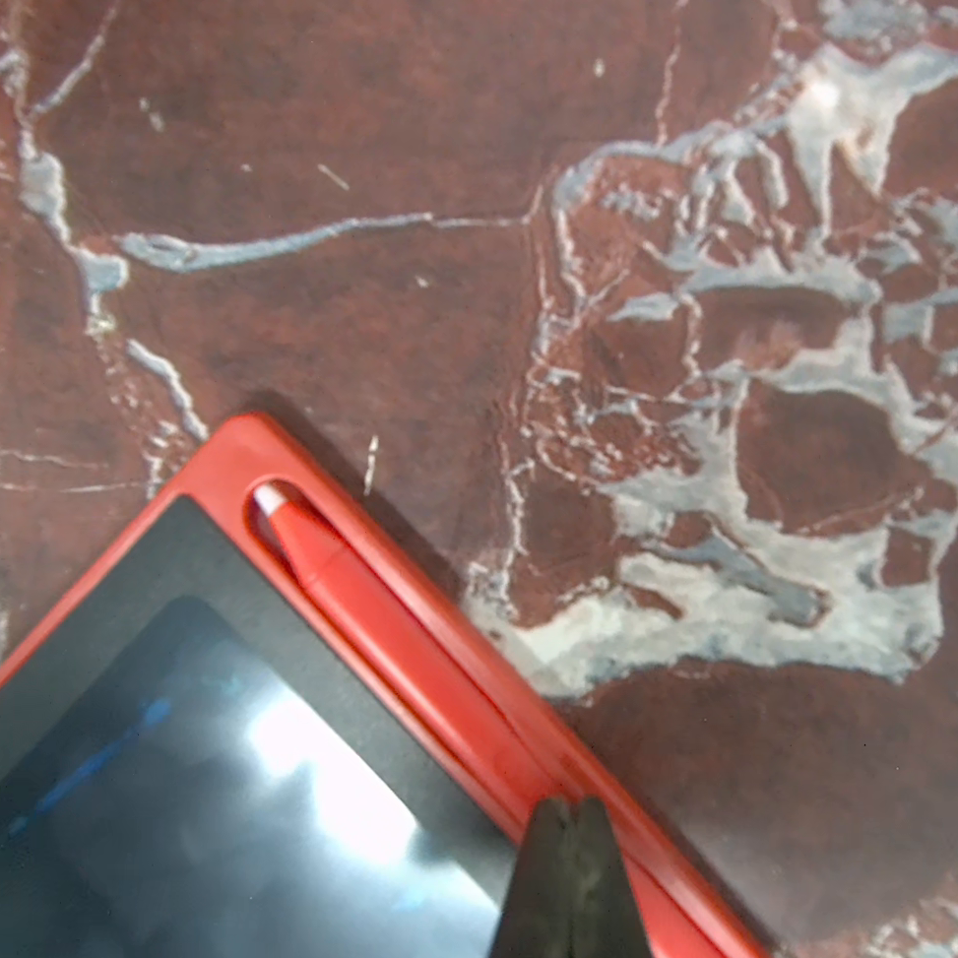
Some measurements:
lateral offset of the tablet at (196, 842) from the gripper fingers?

2.3 in to the left

